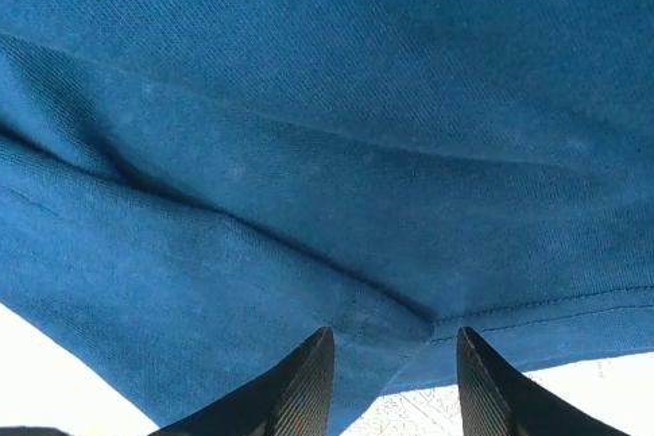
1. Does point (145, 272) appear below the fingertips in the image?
No.
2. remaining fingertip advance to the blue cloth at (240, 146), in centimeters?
The blue cloth at (240, 146): 2.4 cm.
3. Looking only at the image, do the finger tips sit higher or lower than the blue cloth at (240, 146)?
The finger tips are lower in the image.
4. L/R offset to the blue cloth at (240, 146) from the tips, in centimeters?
It's 3.7 cm left.
